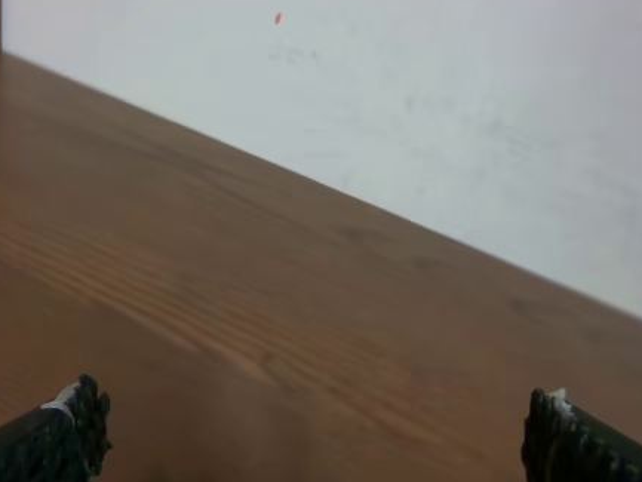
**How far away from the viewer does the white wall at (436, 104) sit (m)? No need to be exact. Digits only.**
0.56

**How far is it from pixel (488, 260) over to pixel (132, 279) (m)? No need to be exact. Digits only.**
0.43

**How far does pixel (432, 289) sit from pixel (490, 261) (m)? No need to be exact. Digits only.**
0.15

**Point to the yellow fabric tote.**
not in this picture

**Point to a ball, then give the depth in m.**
no ball in this image

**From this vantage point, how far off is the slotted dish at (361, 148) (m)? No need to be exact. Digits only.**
slotted dish not found

